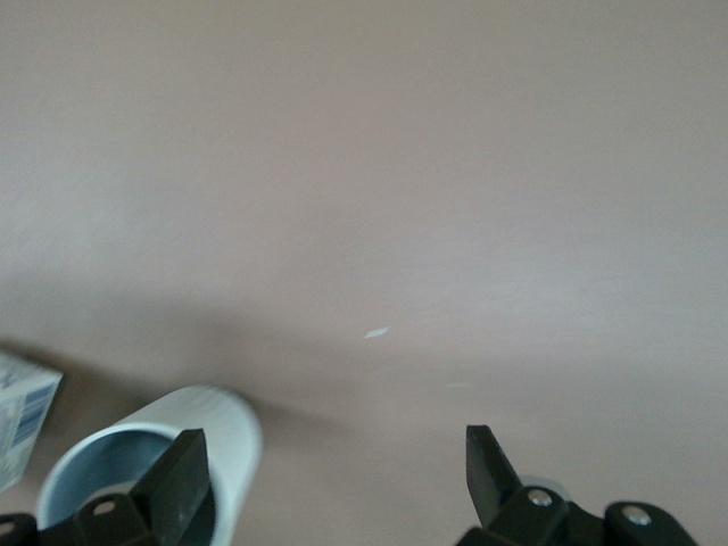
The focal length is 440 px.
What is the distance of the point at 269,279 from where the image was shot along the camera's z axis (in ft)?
0.962

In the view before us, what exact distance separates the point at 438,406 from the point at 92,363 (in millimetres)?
230

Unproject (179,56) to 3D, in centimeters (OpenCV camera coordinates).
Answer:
(-12.7, -14.8, 29.5)

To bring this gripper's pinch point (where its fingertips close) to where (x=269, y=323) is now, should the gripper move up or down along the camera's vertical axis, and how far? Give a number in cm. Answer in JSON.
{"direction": "up", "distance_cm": 2.7}

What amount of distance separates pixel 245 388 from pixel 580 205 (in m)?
0.261

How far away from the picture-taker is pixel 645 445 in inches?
11.89

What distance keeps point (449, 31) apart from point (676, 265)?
230 millimetres

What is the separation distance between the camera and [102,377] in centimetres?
28.5

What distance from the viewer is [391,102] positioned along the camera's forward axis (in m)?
0.302

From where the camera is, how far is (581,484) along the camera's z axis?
29.9 centimetres

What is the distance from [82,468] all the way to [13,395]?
0.068m

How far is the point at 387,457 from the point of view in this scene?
293mm

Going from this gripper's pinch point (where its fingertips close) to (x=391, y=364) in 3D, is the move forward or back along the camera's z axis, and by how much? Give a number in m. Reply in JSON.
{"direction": "forward", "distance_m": 0.132}

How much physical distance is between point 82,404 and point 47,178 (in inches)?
5.93

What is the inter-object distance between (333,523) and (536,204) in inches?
10.07

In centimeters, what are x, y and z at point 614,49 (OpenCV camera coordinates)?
(17.8, -16.1, 31.2)

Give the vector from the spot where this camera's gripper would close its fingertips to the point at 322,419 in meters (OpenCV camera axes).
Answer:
(-0.019, 0.036, 0.128)

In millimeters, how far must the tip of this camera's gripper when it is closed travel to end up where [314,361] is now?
131

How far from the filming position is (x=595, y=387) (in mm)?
302

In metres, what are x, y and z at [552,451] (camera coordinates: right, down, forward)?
(0.127, 0.120, 0.298)

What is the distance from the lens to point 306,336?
29.3cm

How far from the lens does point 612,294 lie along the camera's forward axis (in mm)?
305
